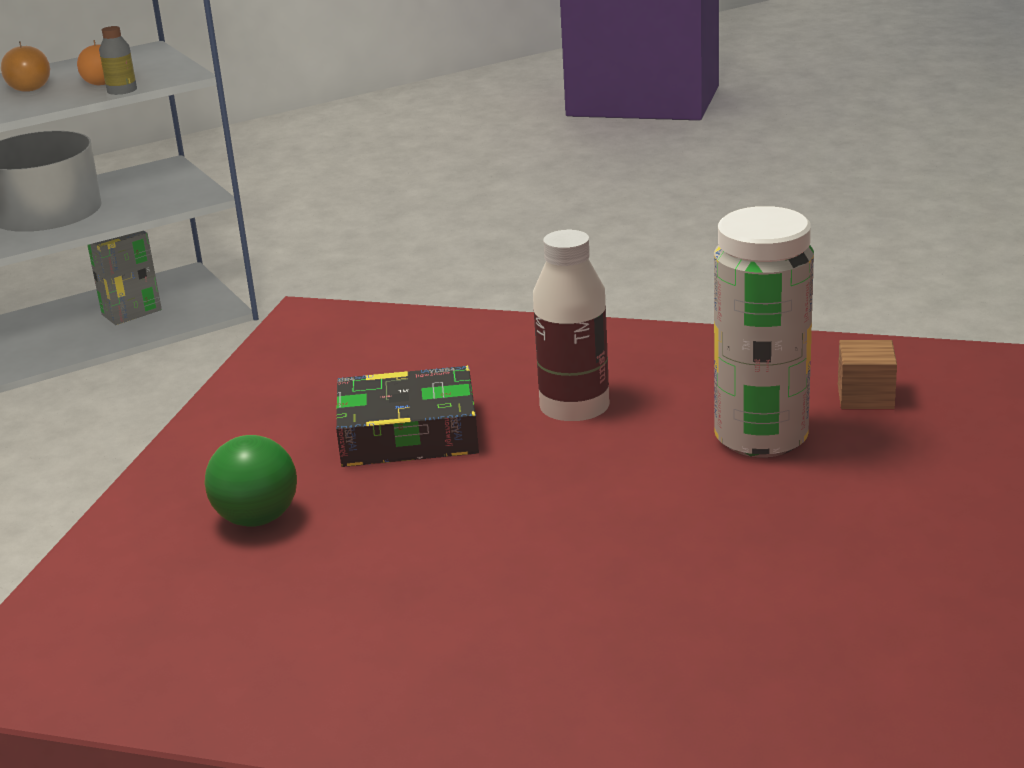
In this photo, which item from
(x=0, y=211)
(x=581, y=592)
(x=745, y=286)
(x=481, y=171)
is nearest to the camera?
(x=581, y=592)

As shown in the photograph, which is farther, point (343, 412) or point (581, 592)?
point (343, 412)

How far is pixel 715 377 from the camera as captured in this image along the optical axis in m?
1.013

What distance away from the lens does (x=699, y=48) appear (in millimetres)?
3658

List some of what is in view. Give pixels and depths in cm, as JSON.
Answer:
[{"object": "ball", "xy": [250, 480], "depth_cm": 94.8}, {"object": "block", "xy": [867, 374], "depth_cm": 105.0}]

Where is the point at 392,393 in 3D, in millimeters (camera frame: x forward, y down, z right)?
(1061, 6, -81)

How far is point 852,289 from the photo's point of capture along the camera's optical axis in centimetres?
287.3

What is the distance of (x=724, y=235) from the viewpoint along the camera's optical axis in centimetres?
95.8

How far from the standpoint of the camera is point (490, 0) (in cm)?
417.9

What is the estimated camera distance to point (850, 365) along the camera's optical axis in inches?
41.26

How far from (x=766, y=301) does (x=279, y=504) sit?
1.058 ft

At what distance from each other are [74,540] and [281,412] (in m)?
0.187

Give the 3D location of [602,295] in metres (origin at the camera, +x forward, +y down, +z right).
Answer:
(1.045, -0.059, 0.060)

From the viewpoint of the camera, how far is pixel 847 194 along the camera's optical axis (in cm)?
327.8

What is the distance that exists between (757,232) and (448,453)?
0.252m

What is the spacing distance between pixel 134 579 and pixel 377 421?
0.188m

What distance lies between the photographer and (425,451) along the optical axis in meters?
1.039

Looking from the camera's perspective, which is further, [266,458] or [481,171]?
[481,171]
